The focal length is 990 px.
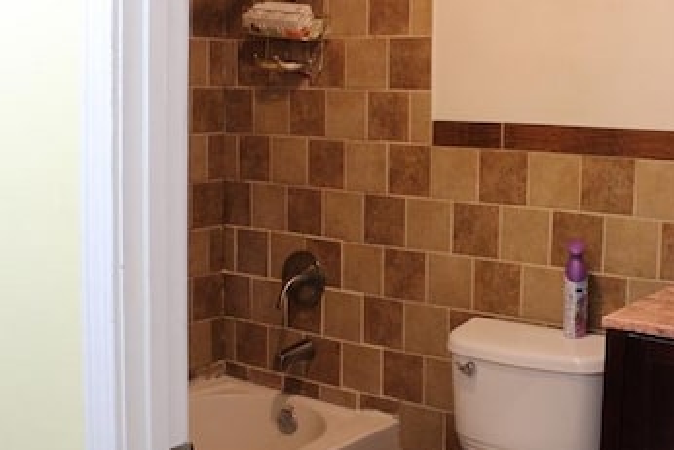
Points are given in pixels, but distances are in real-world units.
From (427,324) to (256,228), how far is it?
0.69m

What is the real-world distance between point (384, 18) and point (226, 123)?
688 millimetres

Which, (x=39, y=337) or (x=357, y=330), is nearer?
(x=39, y=337)

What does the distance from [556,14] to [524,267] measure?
0.66m

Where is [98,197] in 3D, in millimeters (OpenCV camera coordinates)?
(-274, -32, 1158)

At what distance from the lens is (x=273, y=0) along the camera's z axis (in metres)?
2.99

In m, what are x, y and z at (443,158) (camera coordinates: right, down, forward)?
(0.29, -0.18, 2.68)

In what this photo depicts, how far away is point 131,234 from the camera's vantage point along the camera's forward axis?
1.17 meters

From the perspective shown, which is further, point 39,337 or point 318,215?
point 318,215

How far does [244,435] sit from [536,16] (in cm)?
155

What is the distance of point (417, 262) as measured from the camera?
2776mm

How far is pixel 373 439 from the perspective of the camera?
2.83 metres

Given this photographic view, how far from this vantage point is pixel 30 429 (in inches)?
52.9

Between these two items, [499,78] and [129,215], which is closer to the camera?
[129,215]

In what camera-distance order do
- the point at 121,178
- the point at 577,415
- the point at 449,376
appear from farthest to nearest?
the point at 449,376 > the point at 577,415 > the point at 121,178

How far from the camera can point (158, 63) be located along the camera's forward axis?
1.16 metres

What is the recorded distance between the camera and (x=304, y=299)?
306 centimetres

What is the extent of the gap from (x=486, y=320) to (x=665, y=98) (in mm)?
747

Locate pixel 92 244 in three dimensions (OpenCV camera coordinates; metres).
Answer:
(-0.28, 0.02, 1.17)

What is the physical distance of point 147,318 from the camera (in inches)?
47.0

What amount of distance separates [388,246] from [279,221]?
0.42 metres

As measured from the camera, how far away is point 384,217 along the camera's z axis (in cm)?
283

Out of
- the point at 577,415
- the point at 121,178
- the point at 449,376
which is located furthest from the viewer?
the point at 449,376
